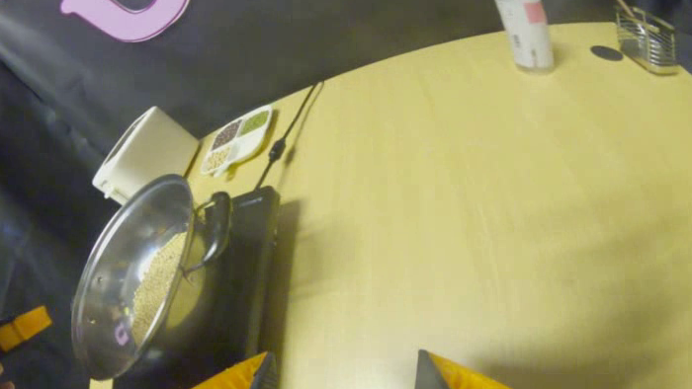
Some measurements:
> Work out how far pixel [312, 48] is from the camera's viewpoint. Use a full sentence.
Seen from the camera, pixel [312, 48] lies at a depth of 52.6cm.
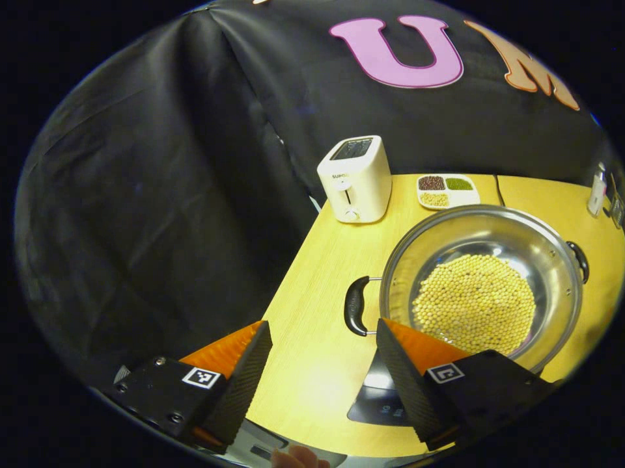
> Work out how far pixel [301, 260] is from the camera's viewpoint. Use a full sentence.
Seen from the camera, pixel [301, 260] lies at a depth of 46.2cm.
